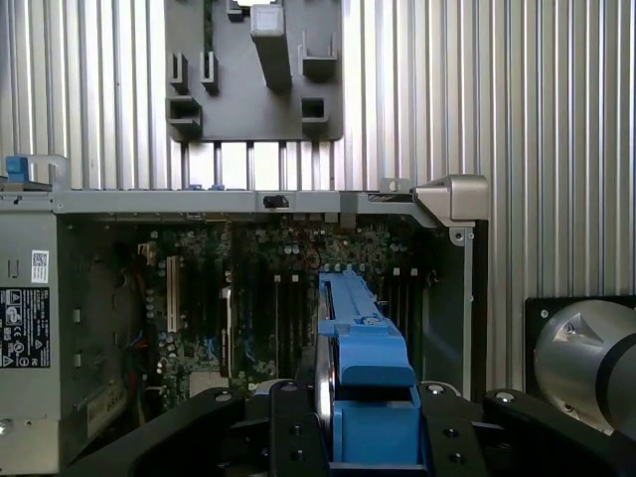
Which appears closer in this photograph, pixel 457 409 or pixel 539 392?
pixel 457 409

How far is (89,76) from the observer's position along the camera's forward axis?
0.463m

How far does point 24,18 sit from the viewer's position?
1.507 feet

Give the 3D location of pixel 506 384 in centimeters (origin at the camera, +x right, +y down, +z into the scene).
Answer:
(23.8, 18.3, 49.2)

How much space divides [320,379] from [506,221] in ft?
1.463

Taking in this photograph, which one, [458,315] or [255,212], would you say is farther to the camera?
[458,315]

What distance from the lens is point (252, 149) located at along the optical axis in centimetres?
47.0

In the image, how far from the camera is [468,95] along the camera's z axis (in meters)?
0.478

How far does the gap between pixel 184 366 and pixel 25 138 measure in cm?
33.2

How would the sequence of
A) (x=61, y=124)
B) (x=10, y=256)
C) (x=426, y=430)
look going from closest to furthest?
(x=426, y=430) < (x=10, y=256) < (x=61, y=124)

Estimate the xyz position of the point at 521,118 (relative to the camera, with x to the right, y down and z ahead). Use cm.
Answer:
(25.1, -15.2, 48.1)

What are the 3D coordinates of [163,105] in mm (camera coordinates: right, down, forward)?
(-188, -163, 466)

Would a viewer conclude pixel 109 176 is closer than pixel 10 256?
No

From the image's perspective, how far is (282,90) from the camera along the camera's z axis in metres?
0.464

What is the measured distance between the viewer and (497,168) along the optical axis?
18.92 inches

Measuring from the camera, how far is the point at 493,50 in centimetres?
47.8

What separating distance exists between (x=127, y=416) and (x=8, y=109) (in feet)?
1.271

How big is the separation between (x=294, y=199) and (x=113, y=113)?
0.304 metres

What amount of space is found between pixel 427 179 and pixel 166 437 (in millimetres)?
445

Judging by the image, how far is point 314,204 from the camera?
0.304m

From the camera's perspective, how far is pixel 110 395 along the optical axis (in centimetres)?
38.8

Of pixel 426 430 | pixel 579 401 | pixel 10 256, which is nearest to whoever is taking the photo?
pixel 426 430

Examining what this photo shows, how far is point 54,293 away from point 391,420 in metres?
0.310
